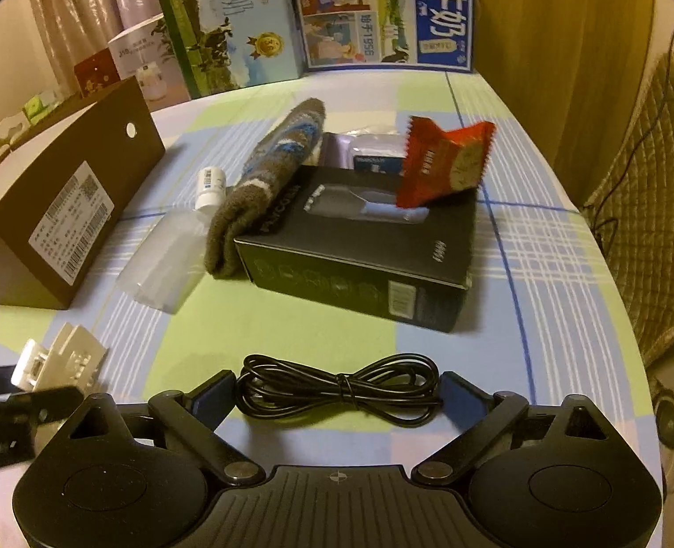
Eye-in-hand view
[request] Can you tell how far point 177,93 is from the camera? (in centimeters)
[reply] That's 48.9 centimeters.
[request] Can you tell how far point 426,172 is from the camera? (in centimeters)
[reply] That's 16.2 centimeters.
[request] Can you tell how far point 171,155 is from the camera? (in centimeters)
[reply] That's 36.3 centimeters.
[request] Can you tell how far point 301,195 is from the camera? (in centimeters)
[reply] That's 19.6 centimeters.
[request] Can you tell how far point 286,414 is from the camera? (in centimeters)
[reply] That's 13.6 centimeters.
